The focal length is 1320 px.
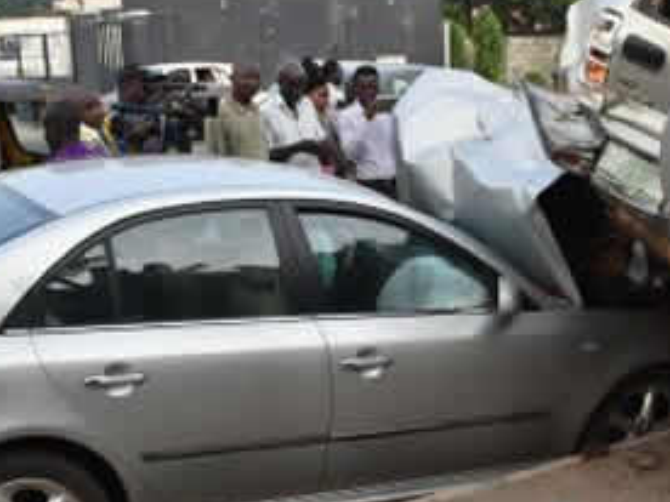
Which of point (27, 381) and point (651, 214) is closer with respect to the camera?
point (27, 381)

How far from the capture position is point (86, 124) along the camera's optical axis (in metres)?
7.94

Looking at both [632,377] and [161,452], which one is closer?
[161,452]

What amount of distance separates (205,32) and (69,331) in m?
20.5

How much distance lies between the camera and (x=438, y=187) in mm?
5995

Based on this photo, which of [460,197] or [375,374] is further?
[460,197]

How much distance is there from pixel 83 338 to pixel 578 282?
221cm

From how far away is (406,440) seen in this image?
15.7ft

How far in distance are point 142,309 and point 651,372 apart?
219cm

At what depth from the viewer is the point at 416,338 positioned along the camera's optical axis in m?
4.77

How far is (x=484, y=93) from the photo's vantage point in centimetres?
677

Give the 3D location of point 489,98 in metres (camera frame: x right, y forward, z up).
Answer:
(0.78, 6.67, 0.77)

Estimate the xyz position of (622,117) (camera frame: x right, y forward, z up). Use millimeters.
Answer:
(1192, 5481, 553)

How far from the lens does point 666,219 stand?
4.97m

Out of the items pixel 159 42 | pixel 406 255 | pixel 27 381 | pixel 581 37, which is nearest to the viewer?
pixel 27 381

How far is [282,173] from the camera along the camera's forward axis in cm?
500

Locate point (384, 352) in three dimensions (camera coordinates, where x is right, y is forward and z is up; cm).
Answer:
(18, 470, -36)

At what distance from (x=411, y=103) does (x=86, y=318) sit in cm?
295

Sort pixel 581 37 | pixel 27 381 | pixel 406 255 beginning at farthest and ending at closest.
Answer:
1. pixel 581 37
2. pixel 406 255
3. pixel 27 381

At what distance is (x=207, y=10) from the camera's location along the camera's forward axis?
952 inches

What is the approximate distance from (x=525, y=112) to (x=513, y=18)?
3803 centimetres

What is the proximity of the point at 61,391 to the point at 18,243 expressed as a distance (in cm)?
53

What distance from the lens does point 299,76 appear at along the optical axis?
9595 millimetres
